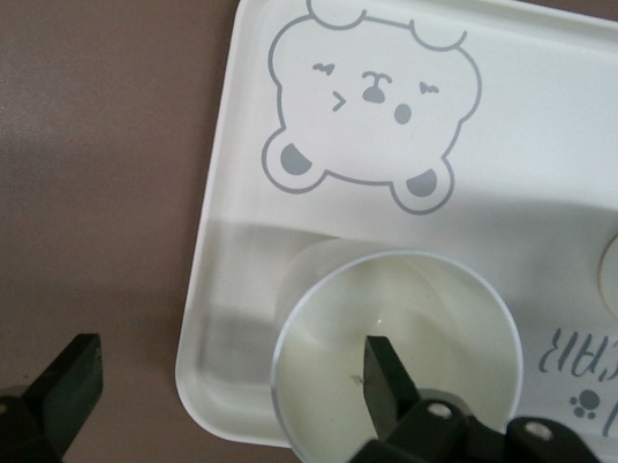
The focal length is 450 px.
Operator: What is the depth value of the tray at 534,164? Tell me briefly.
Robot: About 21.8 cm.
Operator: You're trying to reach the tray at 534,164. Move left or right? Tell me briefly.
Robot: Right!
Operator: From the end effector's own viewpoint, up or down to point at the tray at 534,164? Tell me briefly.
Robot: Up from the camera's view.
